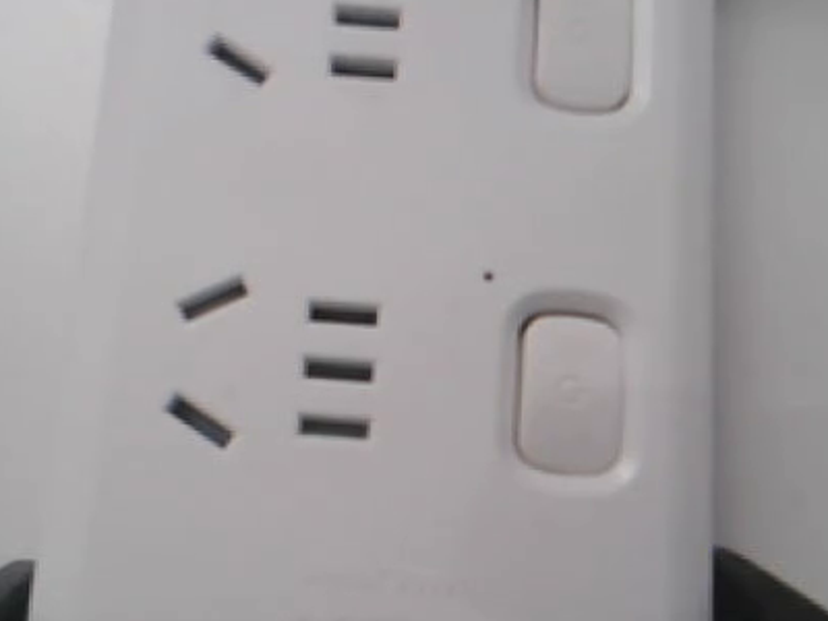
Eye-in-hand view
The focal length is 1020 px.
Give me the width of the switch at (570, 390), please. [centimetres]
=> 1.2 cm
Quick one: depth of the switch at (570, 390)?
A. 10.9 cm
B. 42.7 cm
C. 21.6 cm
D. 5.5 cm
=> A.
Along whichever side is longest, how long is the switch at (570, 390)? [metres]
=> 0.018 m
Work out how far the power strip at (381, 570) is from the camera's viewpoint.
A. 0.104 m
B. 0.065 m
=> A.
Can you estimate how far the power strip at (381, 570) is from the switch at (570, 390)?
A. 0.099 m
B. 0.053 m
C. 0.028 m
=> C.
